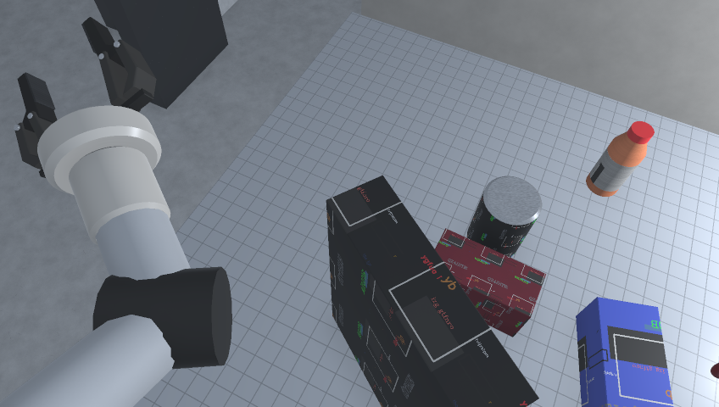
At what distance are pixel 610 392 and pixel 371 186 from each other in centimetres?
36.4

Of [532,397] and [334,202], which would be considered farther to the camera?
[334,202]

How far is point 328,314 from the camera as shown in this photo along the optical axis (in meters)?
0.660

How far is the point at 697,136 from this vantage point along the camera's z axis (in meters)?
0.844

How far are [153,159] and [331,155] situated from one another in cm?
43.8

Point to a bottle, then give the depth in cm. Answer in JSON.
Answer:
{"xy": [620, 159], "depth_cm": 70.3}

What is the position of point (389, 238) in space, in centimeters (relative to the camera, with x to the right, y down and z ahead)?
(2.4, 2.8, 40.4)

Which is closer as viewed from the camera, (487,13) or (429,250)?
(429,250)

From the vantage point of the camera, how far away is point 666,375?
0.561 metres

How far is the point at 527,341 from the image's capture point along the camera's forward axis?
64.7cm

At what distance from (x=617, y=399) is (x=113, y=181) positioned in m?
0.541

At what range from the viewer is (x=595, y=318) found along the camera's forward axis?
0.605 metres

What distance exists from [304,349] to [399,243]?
0.969 feet

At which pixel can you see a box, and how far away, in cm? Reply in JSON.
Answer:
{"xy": [492, 281], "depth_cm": 60.9}

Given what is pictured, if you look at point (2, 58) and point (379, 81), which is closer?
point (379, 81)

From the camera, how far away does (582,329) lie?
63.9 cm

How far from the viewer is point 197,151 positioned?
1936 mm

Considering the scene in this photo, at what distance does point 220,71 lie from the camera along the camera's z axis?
2.173 meters

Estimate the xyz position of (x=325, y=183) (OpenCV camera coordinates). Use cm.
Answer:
(-5.3, -3.1, 77.2)
